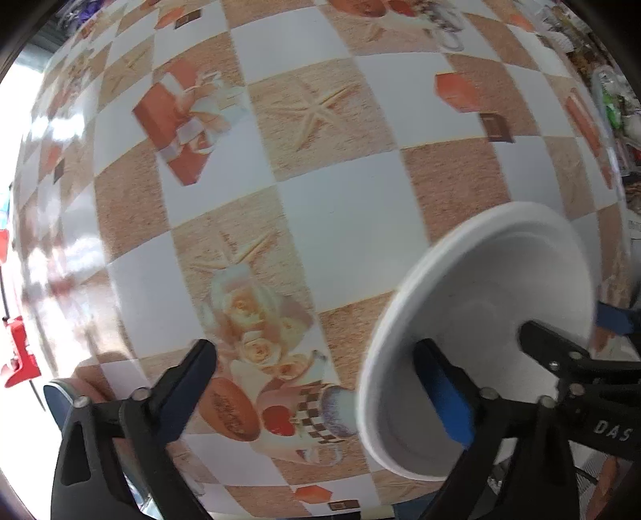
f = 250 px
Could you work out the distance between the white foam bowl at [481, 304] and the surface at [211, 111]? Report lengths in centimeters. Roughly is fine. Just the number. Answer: 19
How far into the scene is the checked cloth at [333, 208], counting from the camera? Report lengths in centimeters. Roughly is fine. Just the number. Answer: 12
